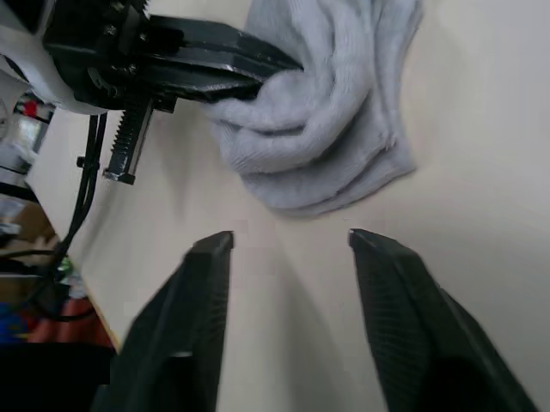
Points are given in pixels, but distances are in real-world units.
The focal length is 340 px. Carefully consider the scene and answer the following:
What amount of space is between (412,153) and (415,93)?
0.070ft

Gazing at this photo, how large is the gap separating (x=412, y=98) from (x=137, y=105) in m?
0.120

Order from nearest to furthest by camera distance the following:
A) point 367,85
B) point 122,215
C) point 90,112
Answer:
point 367,85 → point 90,112 → point 122,215

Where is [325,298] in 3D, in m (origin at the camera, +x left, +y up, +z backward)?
(-0.018, -0.033, -0.116)

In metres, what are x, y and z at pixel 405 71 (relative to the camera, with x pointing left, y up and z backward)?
(-0.046, 0.046, -0.116)

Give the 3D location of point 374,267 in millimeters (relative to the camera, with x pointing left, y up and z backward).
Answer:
(-24, -16, -81)

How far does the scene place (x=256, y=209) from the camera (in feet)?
0.494

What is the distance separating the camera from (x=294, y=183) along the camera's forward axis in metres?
0.128

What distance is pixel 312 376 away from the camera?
11.1 centimetres

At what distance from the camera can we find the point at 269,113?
114mm

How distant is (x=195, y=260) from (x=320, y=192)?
58 mm

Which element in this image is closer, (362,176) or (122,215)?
(362,176)

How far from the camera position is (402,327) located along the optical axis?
0.066m

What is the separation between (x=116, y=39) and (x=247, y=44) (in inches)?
1.95

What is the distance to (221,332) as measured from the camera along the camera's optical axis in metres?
0.078

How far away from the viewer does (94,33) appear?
12.0cm

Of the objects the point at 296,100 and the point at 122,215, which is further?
the point at 122,215

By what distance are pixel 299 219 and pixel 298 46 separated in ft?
0.218

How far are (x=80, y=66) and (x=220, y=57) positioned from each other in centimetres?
5.6

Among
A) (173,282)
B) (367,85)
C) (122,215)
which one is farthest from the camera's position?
(122,215)

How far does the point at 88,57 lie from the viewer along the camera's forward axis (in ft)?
0.399

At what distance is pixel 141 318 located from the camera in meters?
0.065
